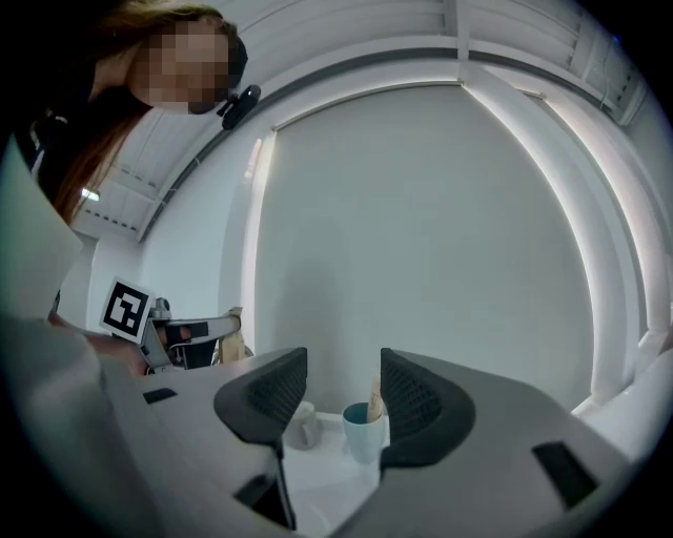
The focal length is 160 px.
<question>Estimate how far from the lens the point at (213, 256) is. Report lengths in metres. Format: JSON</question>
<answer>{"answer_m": 0.63}</answer>
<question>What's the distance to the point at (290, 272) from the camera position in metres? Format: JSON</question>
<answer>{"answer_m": 0.66}</answer>
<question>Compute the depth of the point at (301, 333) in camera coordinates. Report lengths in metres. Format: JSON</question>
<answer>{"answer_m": 0.58}</answer>
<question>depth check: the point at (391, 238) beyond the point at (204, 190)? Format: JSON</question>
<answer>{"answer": false}</answer>
